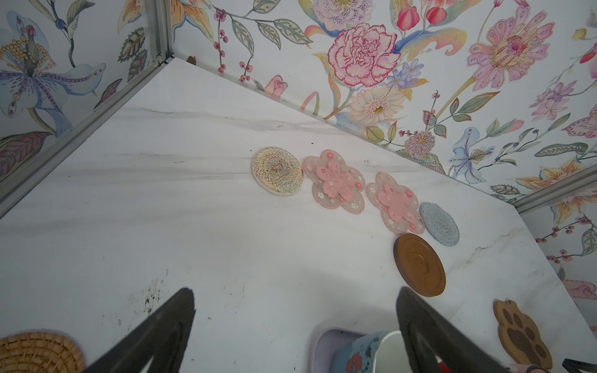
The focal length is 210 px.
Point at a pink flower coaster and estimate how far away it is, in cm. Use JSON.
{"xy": [339, 183], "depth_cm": 44.9}
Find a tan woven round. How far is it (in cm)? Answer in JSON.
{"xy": [53, 358], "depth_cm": 18.6}
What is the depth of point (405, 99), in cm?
54.7
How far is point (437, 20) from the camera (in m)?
0.428
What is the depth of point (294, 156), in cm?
44.4
